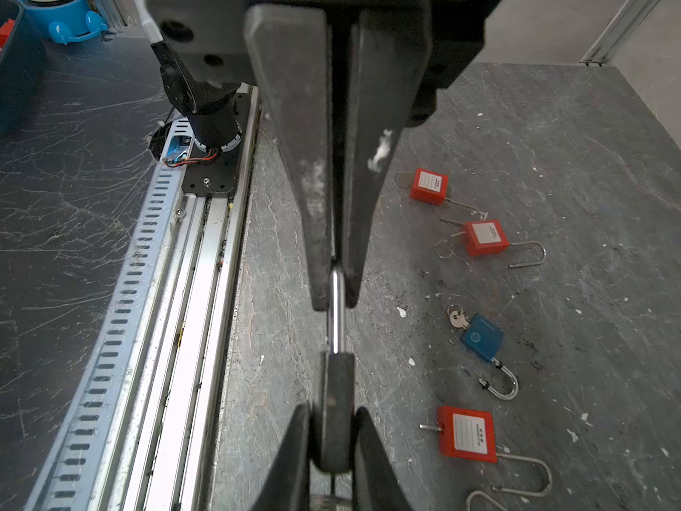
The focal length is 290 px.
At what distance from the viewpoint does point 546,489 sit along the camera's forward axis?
10.75 inches

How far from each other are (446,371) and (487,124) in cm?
40.3

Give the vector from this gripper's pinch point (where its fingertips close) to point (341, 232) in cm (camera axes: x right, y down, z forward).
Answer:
(0.4, -5.8, 0.4)

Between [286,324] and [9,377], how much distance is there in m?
0.274

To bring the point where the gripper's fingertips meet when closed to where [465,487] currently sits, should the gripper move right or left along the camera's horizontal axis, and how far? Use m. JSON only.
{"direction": "right", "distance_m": 0.119}

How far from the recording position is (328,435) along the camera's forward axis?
3.04 inches

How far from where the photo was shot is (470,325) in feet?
1.063

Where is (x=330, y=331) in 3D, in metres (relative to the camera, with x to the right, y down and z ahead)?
(-0.003, 0.022, 0.090)

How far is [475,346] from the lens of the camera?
1.032 ft

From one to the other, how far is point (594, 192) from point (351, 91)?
0.527 meters

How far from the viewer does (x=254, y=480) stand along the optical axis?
0.258 metres

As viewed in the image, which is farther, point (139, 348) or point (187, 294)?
point (187, 294)

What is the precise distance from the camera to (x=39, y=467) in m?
0.246

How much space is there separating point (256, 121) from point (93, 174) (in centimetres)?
24.2

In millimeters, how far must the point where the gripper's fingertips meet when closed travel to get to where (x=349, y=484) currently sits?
170

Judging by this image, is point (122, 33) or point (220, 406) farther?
point (122, 33)

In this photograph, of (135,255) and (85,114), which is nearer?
(135,255)

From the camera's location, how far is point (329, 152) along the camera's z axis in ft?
0.279

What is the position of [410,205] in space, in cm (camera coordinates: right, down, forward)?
(9.7, -6.5, 40.9)

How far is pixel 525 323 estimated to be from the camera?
0.345 metres

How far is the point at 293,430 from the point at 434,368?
0.269m

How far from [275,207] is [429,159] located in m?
0.248

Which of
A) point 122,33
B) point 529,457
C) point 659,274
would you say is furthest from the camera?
point 122,33

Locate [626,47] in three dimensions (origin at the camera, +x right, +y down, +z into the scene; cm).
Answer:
(58.3, -39.7, 60.9)

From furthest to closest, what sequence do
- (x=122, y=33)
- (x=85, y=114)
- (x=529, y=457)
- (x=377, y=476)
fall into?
(x=122, y=33), (x=85, y=114), (x=529, y=457), (x=377, y=476)

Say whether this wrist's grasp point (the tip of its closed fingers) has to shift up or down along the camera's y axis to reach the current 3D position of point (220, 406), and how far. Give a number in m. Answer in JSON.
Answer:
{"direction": "down", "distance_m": 0.090}

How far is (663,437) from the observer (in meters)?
0.303
